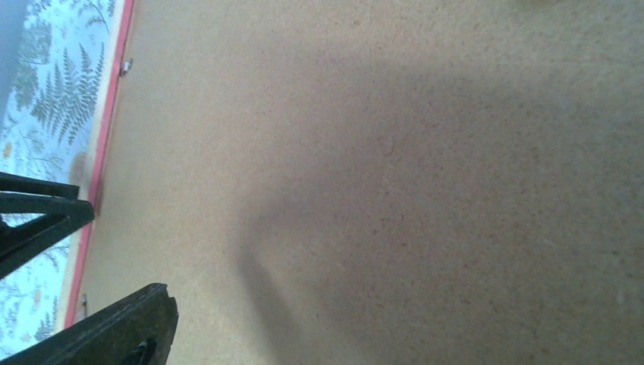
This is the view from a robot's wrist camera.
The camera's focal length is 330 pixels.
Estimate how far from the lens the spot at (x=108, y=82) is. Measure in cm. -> around 24.9 cm
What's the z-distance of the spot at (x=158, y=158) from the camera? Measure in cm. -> around 21.2 cm
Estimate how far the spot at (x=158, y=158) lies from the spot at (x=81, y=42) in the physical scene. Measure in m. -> around 0.203 m
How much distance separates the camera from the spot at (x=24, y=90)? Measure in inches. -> around 14.5 in
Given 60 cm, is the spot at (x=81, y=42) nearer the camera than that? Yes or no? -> yes
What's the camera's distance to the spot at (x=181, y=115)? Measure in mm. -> around 204 mm
